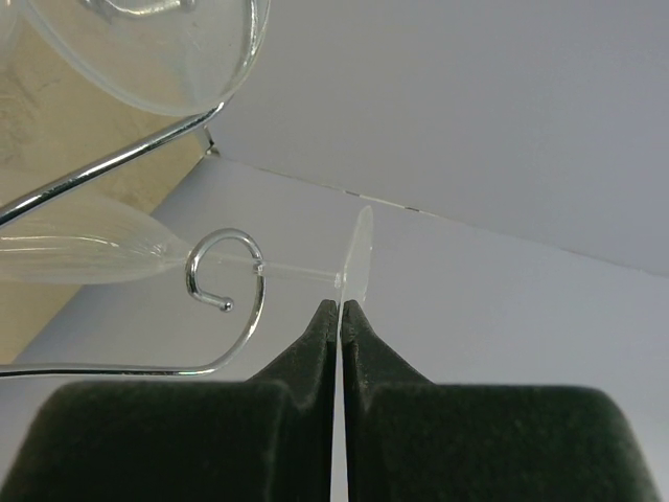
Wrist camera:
Comparing the point at (276, 479) and the point at (607, 258), the smaller distance from the camera belongs to the point at (276, 479).
